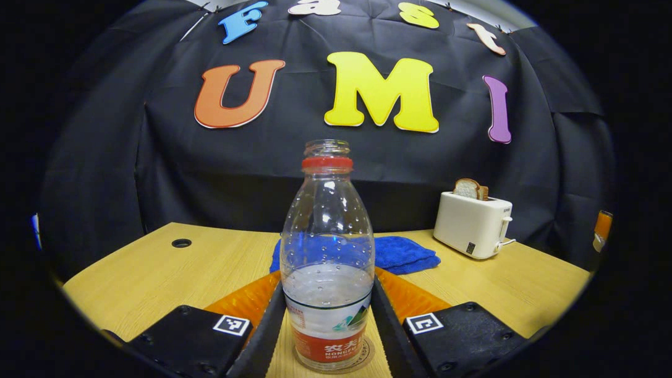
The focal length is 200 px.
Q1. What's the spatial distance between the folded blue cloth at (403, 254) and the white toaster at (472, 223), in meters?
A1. I'd say 0.19 meters.

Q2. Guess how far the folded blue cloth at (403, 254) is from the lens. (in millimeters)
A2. That's 345 millimeters.

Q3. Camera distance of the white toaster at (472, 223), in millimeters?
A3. About 364 millimeters from the camera.

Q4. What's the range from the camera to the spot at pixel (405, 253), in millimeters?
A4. About 350 millimeters from the camera.

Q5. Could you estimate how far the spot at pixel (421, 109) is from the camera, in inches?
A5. It's roughly 19 inches from the lens.

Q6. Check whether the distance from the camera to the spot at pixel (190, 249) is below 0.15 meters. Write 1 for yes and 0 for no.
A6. 0

